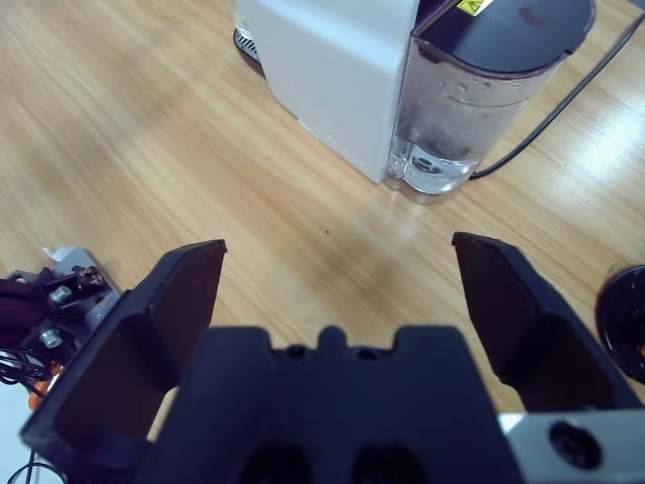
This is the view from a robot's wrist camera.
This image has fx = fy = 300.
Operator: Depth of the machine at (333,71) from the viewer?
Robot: 8.9 in
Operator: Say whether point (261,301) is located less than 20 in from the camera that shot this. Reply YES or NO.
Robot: YES
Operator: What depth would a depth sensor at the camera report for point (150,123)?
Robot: 14.4 in
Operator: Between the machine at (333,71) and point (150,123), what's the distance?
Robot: 10.4 in
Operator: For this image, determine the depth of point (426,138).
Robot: 8.7 in
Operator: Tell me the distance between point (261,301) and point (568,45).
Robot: 11.3 in
